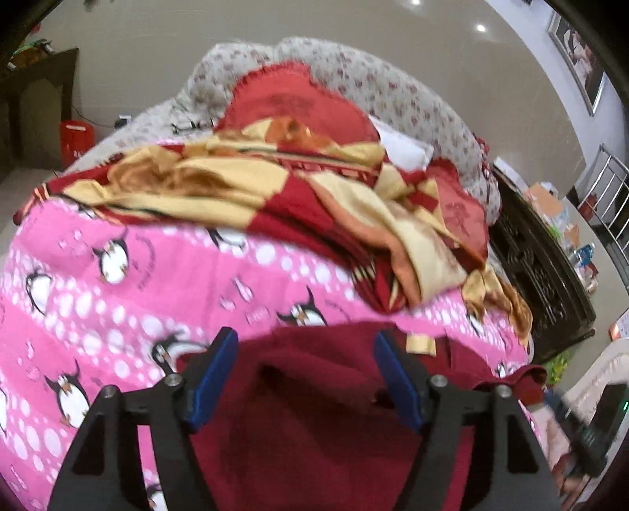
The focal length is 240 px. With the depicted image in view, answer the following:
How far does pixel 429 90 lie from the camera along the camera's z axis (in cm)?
58.3

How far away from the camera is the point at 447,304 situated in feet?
0.992

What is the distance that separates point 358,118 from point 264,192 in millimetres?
390

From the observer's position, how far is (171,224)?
0.199 metres

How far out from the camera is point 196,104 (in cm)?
55.7

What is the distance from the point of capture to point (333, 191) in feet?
0.944

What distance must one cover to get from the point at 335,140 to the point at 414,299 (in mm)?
381

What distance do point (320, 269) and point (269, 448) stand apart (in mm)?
171

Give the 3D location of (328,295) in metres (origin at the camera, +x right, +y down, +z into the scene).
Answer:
(0.024, 0.025, 0.232)

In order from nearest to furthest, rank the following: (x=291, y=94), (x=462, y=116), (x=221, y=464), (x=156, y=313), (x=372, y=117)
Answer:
(x=221, y=464)
(x=156, y=313)
(x=291, y=94)
(x=372, y=117)
(x=462, y=116)

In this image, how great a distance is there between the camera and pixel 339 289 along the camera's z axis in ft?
0.791

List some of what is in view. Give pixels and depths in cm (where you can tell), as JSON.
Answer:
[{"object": "pink penguin quilt", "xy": [117, 295], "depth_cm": 15.6}, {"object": "dark carved cabinet", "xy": [543, 275]}, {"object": "dark red garment", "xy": [314, 393]}, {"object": "small tan neck label", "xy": [420, 344], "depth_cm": 21.5}]

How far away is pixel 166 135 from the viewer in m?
0.436

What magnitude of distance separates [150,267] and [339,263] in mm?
187

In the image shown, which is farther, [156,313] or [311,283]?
[311,283]

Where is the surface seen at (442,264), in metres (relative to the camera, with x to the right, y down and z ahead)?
(0.180, -0.006, 0.276)

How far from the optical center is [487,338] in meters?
0.294

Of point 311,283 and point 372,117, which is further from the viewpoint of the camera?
point 372,117
